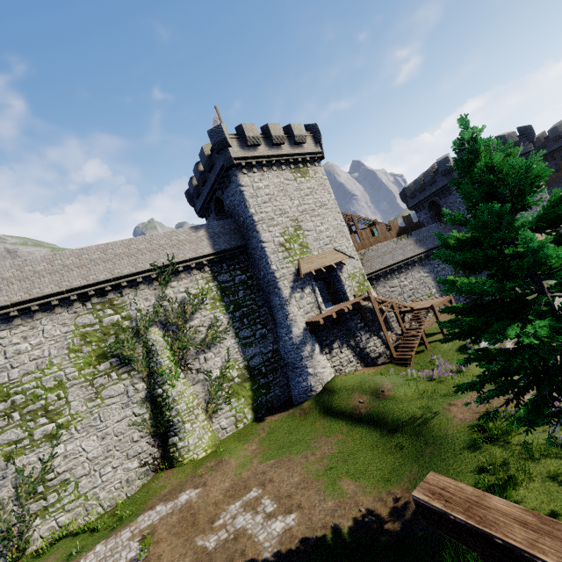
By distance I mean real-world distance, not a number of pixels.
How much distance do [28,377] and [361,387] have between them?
20.7 m

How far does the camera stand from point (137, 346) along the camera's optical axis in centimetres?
1962

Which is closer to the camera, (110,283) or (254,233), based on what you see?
(110,283)

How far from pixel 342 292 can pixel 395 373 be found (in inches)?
314

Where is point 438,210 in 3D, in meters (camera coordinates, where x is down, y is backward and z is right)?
(-9.71, -38.59, 21.65)

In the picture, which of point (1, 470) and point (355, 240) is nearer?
point (1, 470)

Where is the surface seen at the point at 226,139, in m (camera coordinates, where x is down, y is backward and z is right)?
(-11.17, -22.14, -4.26)

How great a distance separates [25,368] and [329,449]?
18439mm

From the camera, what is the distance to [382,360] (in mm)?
24875

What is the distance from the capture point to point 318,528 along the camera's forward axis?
10.9 metres

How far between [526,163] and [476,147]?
53.7 inches

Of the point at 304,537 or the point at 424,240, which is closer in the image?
the point at 304,537

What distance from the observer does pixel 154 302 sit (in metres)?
20.4

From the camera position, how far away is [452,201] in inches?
1325

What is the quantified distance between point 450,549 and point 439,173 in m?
35.6

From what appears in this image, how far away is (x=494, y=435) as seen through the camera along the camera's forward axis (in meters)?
11.1

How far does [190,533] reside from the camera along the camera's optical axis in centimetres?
1284

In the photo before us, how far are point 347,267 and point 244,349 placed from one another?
474 inches

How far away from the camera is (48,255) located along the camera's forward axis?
1795 centimetres

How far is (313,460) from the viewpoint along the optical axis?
15.5 metres

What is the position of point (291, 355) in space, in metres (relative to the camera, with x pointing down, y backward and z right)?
(5.89, -22.30, 0.87)

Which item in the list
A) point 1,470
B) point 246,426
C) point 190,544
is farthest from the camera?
point 246,426

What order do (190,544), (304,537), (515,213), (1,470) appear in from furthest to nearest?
(1,470), (190,544), (304,537), (515,213)
